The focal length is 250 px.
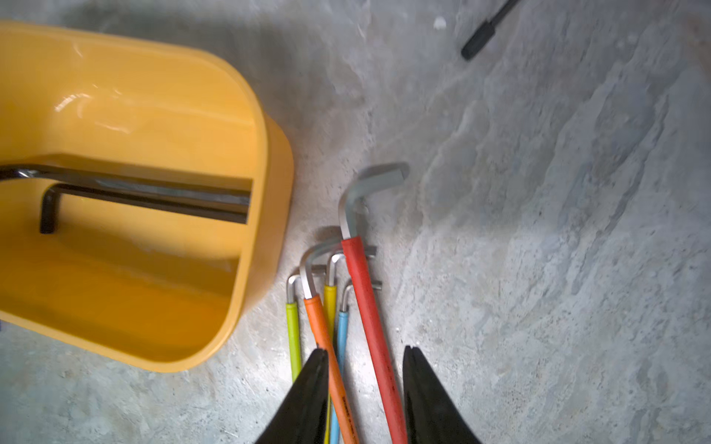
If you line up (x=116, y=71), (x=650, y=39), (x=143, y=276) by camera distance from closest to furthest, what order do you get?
(x=650, y=39) → (x=116, y=71) → (x=143, y=276)

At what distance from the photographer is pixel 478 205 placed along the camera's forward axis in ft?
0.58

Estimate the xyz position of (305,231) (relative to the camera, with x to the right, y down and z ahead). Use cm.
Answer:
(-4.0, 0.8, 18.9)

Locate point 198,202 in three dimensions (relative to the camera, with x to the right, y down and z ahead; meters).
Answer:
(-0.126, -0.012, 0.195)

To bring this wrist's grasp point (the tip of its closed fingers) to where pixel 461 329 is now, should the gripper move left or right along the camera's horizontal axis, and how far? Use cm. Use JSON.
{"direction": "right", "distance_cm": 7.3}

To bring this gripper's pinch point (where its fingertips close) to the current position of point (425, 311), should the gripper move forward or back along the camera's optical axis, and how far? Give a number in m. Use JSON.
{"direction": "forward", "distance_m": 0.086}

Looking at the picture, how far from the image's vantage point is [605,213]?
0.17 m

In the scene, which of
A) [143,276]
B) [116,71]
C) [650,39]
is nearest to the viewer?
[650,39]

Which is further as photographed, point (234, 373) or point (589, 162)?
point (234, 373)

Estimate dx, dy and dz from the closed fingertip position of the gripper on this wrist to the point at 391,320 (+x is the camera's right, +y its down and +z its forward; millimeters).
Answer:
(24, 19, 89)

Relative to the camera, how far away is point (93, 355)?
21.3 cm

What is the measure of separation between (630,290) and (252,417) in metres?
0.29

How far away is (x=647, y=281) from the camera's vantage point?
16.5 cm

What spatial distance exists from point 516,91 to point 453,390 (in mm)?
201

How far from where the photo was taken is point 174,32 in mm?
195

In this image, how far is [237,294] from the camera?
0.13 metres

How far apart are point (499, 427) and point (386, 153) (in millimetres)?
201

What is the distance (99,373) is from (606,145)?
42.5cm

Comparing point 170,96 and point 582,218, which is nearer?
point 582,218

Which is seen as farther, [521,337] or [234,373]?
[234,373]

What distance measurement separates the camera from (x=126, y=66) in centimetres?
17.1

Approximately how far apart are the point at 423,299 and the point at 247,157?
0.17m

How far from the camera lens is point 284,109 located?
18.8cm

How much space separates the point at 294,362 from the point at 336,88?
0.629ft

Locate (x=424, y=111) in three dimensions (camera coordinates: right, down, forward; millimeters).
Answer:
(47, -72, 177)

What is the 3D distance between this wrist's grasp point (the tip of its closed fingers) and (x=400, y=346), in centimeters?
10.1

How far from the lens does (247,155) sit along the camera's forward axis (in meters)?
0.19
